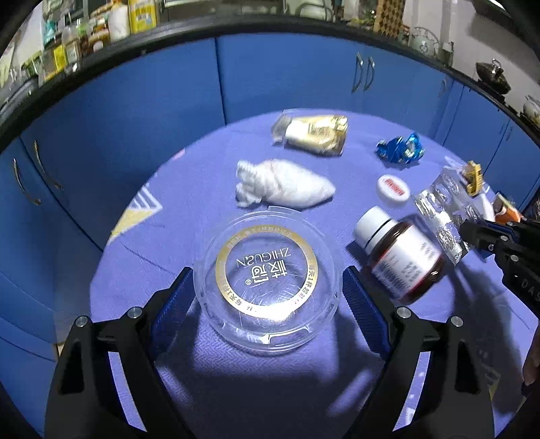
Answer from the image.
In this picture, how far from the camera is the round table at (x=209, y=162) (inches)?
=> 8.9 in
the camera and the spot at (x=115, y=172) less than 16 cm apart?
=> no
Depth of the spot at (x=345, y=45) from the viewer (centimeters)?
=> 33.0 cm
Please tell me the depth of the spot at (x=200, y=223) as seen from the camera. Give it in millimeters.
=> 171 mm
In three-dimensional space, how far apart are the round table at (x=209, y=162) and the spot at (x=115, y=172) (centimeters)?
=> 21.0 cm
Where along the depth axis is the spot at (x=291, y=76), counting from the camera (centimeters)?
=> 34.3 cm
